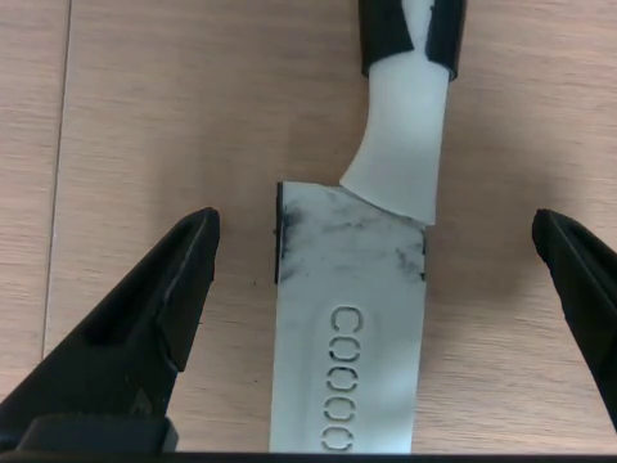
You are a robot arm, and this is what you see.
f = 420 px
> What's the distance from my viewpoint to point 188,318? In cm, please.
Close to 10.5 centimetres.
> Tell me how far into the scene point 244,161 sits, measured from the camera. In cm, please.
Roughly 13.7 centimetres.
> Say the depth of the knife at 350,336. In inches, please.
Maybe 4.8 inches.
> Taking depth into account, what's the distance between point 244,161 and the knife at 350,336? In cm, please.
6.4 centimetres or so.
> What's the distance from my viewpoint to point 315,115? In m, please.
Its depth is about 0.136 metres.
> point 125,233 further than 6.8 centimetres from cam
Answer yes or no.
Yes
